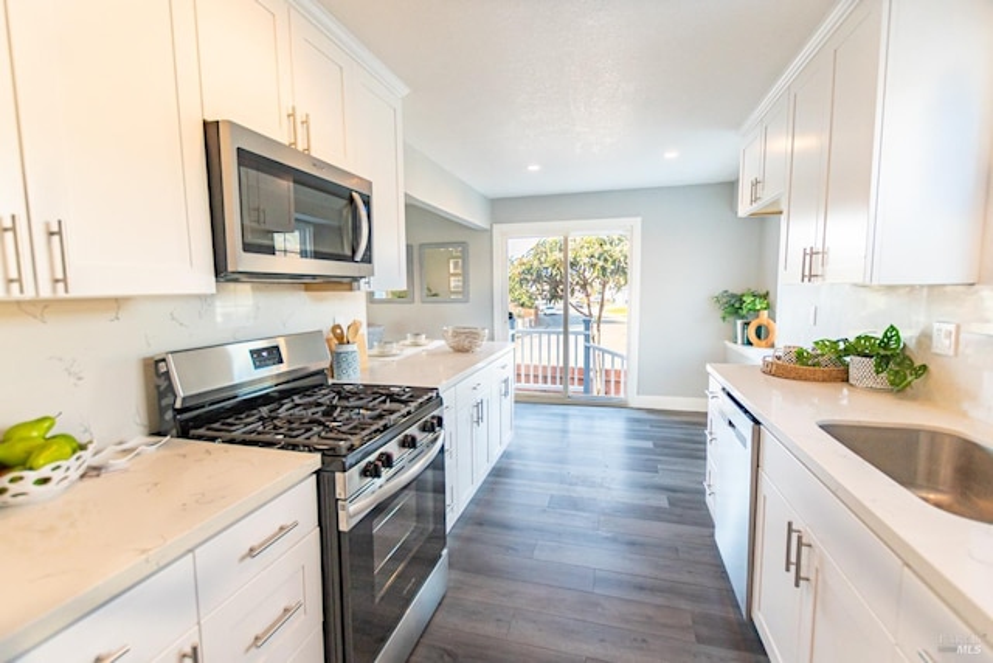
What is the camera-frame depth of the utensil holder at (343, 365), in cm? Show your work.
Edge pixels: (345, 343), (345, 381)
Real size parallel to the image plane: about 19.0 cm
Size in the image = 381 - 343 = 38 px
Focal length: about 440 px
Distance from the camera = focal length * real size / size in the image = 440 * 19.0 / 38 = 220.0 cm
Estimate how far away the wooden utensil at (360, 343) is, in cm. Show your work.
Edge pixels: (353, 320), (363, 369)
Real size parallel to the image plane: about 28.5 cm
Size in the image = sqrt((363 - 353)^2 + (369 - 320)^2) = 50 px
Distance from the camera = focal length * real size / size in the image = 440 * 28.5 / 50 = 250.8 cm
